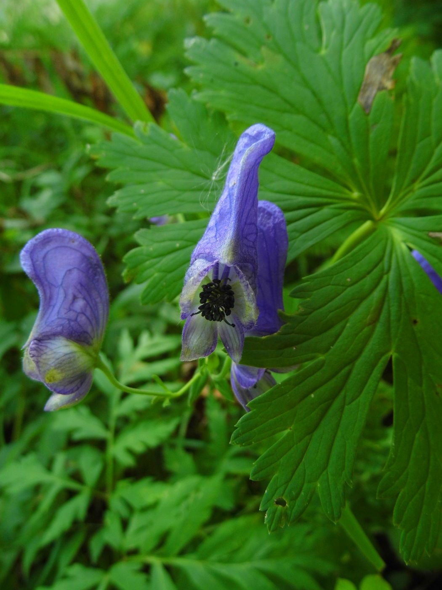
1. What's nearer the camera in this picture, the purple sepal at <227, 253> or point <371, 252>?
It looks like the purple sepal at <227, 253> is nearer.
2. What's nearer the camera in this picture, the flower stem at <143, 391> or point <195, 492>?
It looks like the flower stem at <143, 391> is nearer.
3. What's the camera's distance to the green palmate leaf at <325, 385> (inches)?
That's 4.5 inches.
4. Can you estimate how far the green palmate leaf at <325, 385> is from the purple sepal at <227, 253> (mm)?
The distance is about 27 millimetres.
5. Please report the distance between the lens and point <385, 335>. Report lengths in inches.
The camera is 4.6 inches from point <385, 335>.
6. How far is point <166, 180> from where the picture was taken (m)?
0.130 metres.
